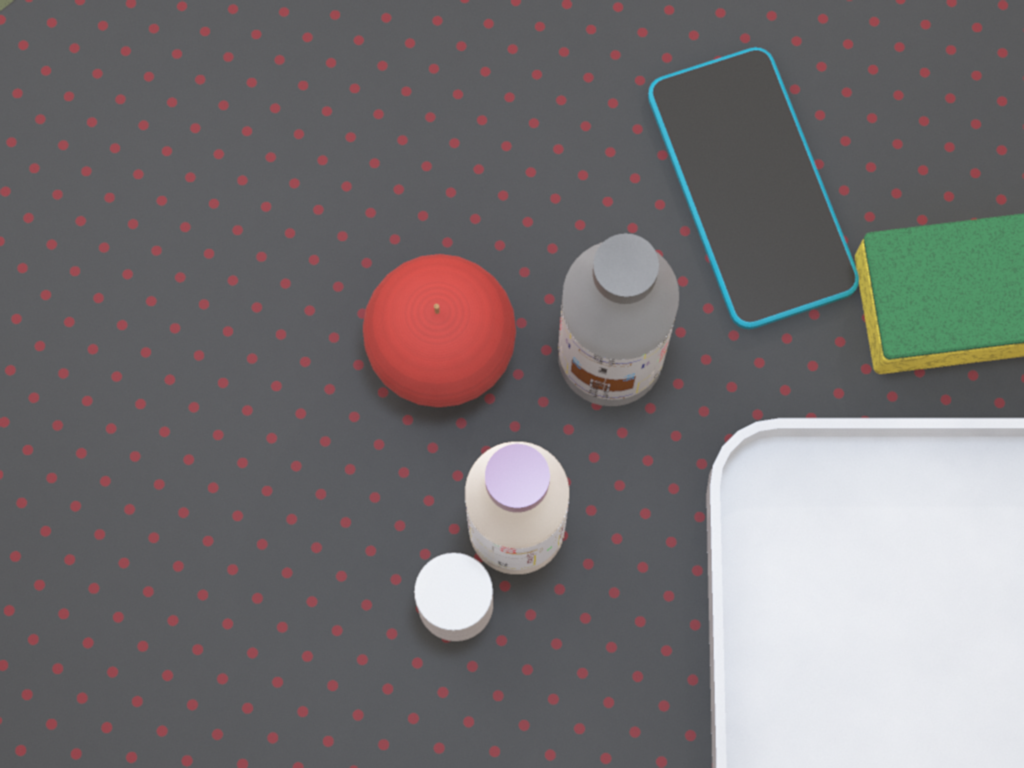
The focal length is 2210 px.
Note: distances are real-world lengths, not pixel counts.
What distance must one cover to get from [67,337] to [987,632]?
0.504 m

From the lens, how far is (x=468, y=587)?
1.097m

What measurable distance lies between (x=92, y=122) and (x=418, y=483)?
0.880 feet

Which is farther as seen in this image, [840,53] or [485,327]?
[840,53]

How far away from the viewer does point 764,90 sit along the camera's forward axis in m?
1.197

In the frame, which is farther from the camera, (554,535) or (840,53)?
(840,53)

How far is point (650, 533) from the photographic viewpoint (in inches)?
45.15

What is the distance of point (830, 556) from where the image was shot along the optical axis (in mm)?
1141

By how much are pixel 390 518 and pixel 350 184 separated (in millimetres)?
184

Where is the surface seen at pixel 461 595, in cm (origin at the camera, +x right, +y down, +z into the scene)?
(-2.5, 10.5, 109.6)

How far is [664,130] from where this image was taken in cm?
119.2

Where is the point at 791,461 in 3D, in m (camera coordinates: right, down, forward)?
(0.146, 0.040, 1.153)

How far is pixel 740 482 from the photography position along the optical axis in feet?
3.773

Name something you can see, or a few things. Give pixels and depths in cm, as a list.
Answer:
- cylinder (454, 596): 109.6 cm
- phone (753, 188): 118.3 cm

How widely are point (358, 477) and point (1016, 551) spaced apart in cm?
34.3

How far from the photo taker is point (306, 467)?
1155mm

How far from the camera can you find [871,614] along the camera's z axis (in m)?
1.134
